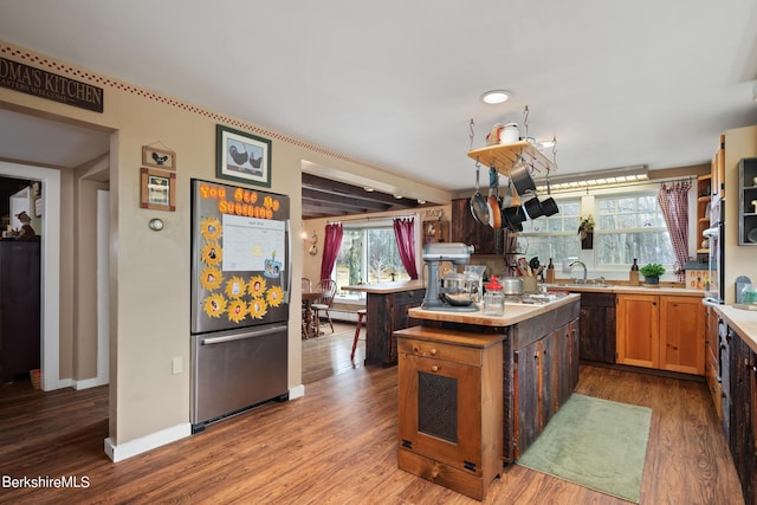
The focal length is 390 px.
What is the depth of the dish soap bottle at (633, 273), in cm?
473.4
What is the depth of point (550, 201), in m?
3.398
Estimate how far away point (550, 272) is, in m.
5.355
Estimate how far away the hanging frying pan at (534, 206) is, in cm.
344.9
